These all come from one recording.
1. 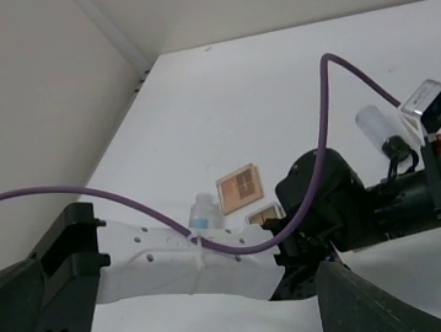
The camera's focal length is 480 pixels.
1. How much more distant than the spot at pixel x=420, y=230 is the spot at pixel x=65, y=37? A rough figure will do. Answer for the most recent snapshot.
Around 59 cm.
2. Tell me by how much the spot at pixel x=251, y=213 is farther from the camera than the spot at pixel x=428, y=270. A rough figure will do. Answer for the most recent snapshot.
Around 18 cm.
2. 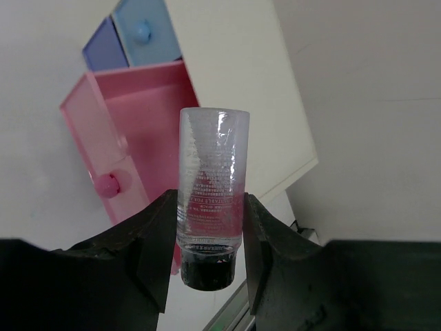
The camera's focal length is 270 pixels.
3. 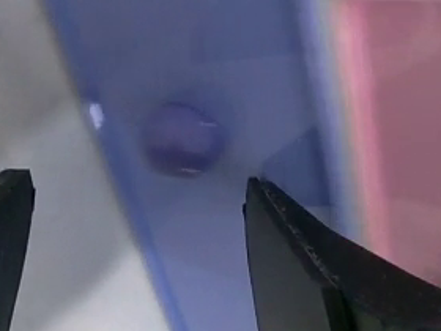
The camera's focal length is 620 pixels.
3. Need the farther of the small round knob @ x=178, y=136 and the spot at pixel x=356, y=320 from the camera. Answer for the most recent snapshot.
The small round knob @ x=178, y=136.
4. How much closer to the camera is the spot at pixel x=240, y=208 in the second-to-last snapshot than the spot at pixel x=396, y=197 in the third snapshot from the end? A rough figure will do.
32 cm.
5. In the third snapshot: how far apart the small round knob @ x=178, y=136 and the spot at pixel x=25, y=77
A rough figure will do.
Around 4 cm.
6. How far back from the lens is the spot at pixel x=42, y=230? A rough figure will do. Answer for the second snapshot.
Around 27 cm.
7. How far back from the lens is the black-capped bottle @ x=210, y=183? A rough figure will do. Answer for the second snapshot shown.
Around 12 cm.
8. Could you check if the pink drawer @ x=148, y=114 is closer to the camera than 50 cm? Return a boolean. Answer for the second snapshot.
True
